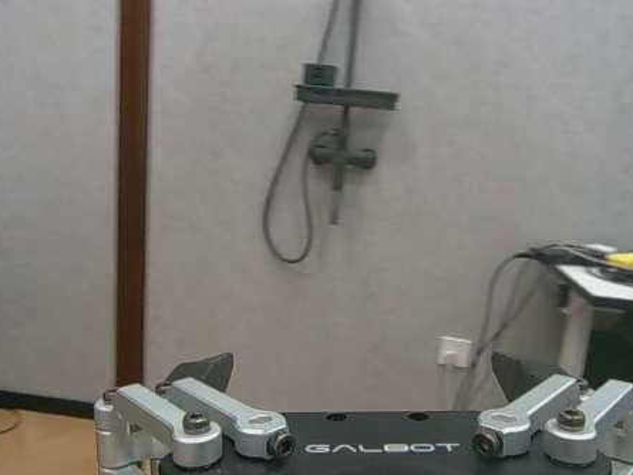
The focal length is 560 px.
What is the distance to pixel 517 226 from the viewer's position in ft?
5.29

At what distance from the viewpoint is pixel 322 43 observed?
1590 mm

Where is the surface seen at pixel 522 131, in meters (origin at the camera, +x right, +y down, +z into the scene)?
(0.583, -0.299, 1.567)

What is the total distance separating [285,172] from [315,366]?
60.8 cm

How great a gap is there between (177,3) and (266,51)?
0.30 metres

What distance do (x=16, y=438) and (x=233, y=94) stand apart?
125.9cm

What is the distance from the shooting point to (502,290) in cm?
164.6

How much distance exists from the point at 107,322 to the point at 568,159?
1.49 metres

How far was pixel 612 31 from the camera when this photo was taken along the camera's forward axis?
58.71 inches

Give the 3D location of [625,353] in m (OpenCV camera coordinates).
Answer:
(0.786, 0.295, 1.401)

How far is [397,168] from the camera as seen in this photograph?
5.348 feet

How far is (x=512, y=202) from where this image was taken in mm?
1604

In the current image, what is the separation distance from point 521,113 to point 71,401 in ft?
5.55

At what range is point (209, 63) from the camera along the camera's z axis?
1646 millimetres

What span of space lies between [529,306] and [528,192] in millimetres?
337

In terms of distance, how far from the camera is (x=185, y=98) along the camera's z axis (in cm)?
167.4

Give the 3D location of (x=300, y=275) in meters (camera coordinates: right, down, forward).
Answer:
(-0.046, 0.115, 1.722)

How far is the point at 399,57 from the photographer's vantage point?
1578 mm
